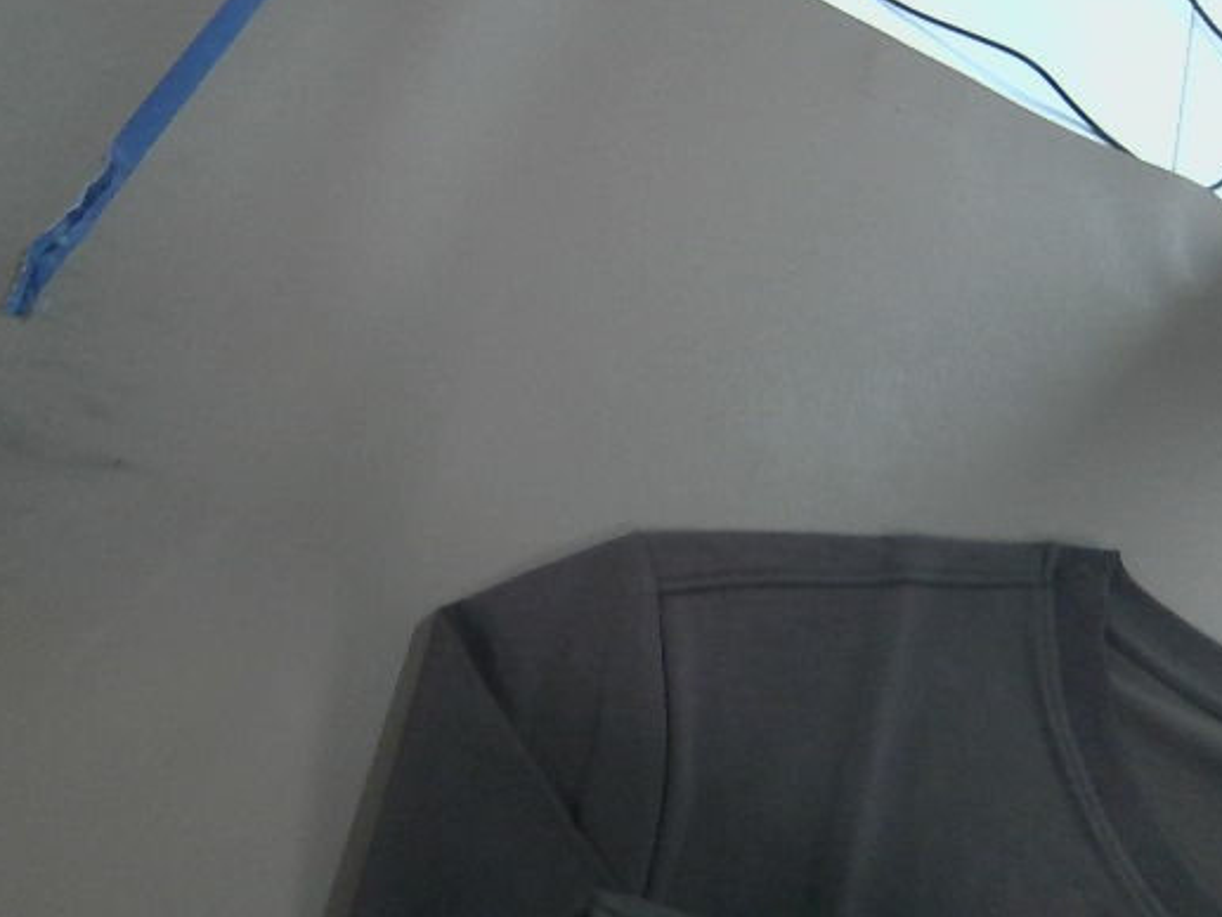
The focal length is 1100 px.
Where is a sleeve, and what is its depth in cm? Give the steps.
Position in the image: (521, 802)
Edges: (402, 735), (659, 795)
Size in pixels = √((659 − 402)² + (795 − 735)²) = 264 px
Actual size ≈ 6.8 cm
Distance from the camera = focal length × actual size ÷ size in pixels = 1100 × 6.8 ÷ 264 = 28.3 cm
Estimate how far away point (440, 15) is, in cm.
36.9
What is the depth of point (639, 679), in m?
0.294
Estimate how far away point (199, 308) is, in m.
0.306
